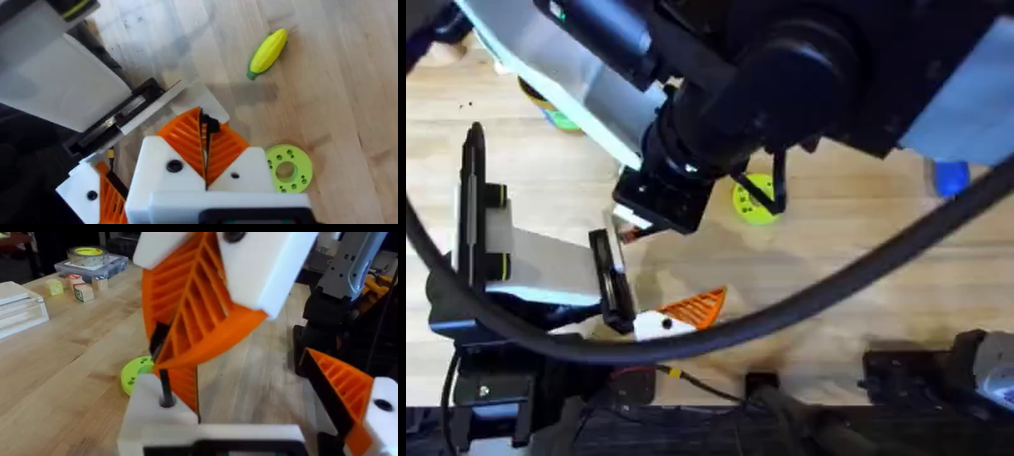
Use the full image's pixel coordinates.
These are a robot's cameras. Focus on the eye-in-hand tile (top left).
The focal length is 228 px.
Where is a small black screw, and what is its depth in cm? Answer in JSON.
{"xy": [209, 126], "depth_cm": 18.1}
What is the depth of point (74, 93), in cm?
16.4
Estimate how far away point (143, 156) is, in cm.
14.6
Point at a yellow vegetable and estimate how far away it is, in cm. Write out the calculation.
Pixel: (268, 52)
Opposite edges: (249, 78), (285, 29)
Apparent size = √((285 - 249)² + (78 - 29)²) = 61 px
Physical size ≈ 9.4 cm
Distance = focal length × physical size / apparent size = 228 × 9.4 / 61 = 35.1 cm
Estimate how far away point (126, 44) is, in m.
0.386
